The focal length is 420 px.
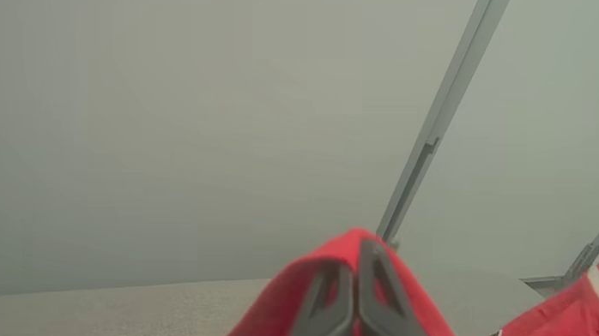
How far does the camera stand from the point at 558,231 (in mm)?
1300

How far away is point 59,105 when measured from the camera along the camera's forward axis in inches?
22.60

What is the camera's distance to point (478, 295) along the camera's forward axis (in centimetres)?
64.1

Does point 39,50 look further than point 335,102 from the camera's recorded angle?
No

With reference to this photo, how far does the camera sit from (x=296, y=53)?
65.6 cm

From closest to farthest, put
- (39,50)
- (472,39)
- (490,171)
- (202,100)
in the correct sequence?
1. (39,50)
2. (202,100)
3. (472,39)
4. (490,171)

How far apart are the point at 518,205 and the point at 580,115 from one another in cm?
29.0

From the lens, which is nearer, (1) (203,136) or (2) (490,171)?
(1) (203,136)

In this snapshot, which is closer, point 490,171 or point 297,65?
point 297,65

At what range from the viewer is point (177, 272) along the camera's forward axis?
790 millimetres

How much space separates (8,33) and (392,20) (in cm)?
51.1

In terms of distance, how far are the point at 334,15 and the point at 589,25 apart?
629 millimetres

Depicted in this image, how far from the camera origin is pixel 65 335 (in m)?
0.377

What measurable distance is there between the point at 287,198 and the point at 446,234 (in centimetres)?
49.8

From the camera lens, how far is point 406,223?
0.978 metres

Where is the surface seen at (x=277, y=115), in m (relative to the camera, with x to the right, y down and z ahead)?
(-0.034, -0.083, 0.702)

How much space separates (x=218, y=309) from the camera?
0.452 m

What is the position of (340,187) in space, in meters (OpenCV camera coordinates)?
(0.081, 0.040, 0.844)

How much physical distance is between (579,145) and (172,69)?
1.068m

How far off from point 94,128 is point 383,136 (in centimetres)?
47.9

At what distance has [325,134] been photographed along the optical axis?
29.90 inches

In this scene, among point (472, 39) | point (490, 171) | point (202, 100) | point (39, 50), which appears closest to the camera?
point (39, 50)

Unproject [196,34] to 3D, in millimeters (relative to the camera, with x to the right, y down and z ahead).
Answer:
(-132, -173, 589)
